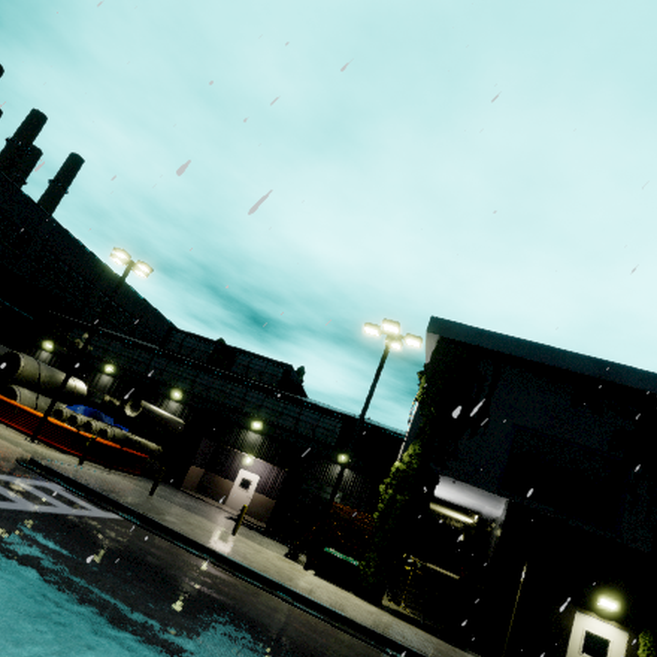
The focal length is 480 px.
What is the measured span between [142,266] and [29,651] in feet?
69.3

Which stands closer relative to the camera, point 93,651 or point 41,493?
point 93,651

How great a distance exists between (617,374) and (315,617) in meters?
12.9

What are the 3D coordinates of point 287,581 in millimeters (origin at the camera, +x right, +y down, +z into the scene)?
(-1234, 7452, 13546)

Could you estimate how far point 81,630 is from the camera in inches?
233

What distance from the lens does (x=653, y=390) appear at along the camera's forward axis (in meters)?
16.7

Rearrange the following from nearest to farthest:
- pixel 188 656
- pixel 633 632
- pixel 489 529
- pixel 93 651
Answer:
pixel 93 651 < pixel 188 656 < pixel 633 632 < pixel 489 529

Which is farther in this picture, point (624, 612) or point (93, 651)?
point (624, 612)

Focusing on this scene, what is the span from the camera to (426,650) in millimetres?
12348

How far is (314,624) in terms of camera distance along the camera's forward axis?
11186mm

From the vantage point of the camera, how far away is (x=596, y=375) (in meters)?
17.2

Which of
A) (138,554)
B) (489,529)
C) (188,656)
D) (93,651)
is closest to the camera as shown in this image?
(93,651)

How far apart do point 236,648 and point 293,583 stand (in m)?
6.49

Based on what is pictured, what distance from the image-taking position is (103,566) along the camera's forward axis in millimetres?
8812

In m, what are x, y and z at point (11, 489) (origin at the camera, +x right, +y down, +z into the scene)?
(-8.19, 4.18, 11.66)

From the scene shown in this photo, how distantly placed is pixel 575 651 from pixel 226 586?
11.6 metres

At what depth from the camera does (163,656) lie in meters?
6.23

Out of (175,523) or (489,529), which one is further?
(489,529)

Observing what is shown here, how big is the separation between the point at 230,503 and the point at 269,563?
15436mm

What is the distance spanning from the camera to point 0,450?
54.2ft

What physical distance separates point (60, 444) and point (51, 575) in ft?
54.8

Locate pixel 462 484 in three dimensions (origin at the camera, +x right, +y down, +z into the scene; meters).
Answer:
(4.84, 5.81, 17.54)

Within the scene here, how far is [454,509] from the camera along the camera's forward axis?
27797 millimetres
